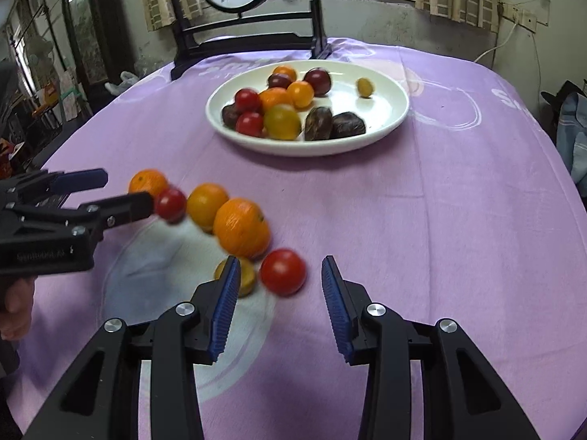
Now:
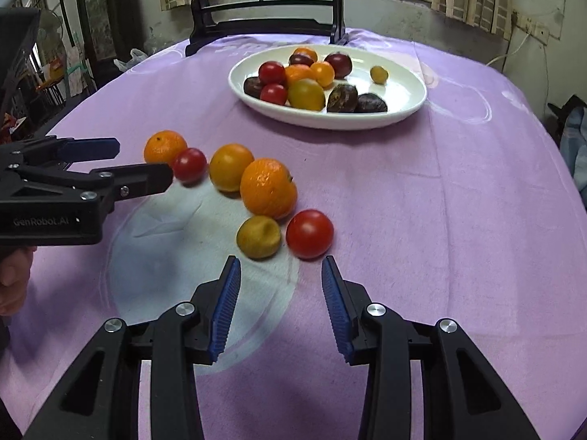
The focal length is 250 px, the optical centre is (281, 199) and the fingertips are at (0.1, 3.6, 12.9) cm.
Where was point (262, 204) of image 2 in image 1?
[234, 247]
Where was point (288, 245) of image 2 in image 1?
[263, 283]
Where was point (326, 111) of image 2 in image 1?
[302, 138]
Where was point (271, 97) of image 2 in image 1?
[246, 127]
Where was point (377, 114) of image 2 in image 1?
[354, 137]
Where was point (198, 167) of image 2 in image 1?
[178, 206]
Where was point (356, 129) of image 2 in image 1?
[335, 153]
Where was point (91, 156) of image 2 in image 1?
[81, 187]
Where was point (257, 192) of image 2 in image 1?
[227, 236]
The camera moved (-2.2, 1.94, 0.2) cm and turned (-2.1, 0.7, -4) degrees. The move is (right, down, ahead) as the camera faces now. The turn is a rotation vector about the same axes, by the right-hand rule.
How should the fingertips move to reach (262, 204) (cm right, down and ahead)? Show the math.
Match in image 1: (234, 247)
Lens distortion: small
Corrected for the turn = (234, 247) rotated by (2.1, -0.7, 4) degrees = (228, 234)
Shift in x = 228 - 262 = -34 px
Pixels from centre = 228 - 281 = -53 px
Depth = (focal length × move right - pixels from centre × move ahead) / shift = (250 × (-2.2) - (-53) × 0.2) / (-34) = (-550 - (-10.6)) / (-34) = -539.4 / (-34) = 15.9 cm
Right of the camera = (x - centre x) × depth / focal length = (262 - 281) × 15.9 / 250 = -1.2 cm
Down from the camera = (y - centre y) × depth / focal length = (204 - 199) × 15.9 / 250 = 0.3 cm
From the fingertips = (right, down, depth) - fingertips = (-1.2, 0.3, 15.9) - (0.1, 3.6, 12.9) = (-1.3, -3.3, 3.0) cm
If I closed now, would that point be between the fingertips? no
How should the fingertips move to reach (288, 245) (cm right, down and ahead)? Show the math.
Match in image 1: (263, 283)
Lens distortion: small
Corrected for the turn = (263, 283) rotated by (2.1, -0.7, 4) degrees = (255, 271)
Shift in x = 255 - 288 = -33 px
Pixels from centre = 255 - 281 = -26 px
Depth = (focal length × move right - pixels from centre × move ahead) / shift = (250 × (-2.2) - (-26) × 0.2) / (-33) = (-550 - (-5.2)) / (-33) = -544.8 / (-33) = 16.5 cm
Right of the camera = (x - centre x) × depth / focal length = (288 - 281) × 16.5 / 250 = 0.5 cm
Down from the camera = (y - centre y) × depth / focal length = (245 - 199) × 16.5 / 250 = 3.0 cm
From the fingertips = (right, down, depth) - fingertips = (0.5, 3.0, 16.5) - (0.1, 3.6, 12.9) = (0.4, -0.6, 3.6) cm
If I closed now, would that point be between the fingertips? no
